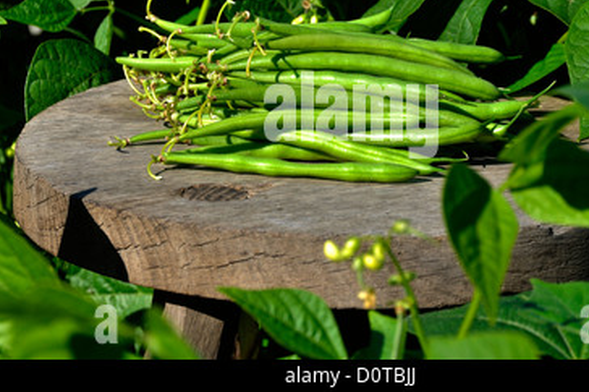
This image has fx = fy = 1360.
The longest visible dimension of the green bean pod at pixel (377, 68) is 145 mm.
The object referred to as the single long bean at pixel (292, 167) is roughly 127 mm long.
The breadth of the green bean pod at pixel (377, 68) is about 11 mm.
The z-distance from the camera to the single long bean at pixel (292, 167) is 687 mm.
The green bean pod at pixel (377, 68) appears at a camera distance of 729 mm.
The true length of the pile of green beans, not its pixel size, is 210 mm.
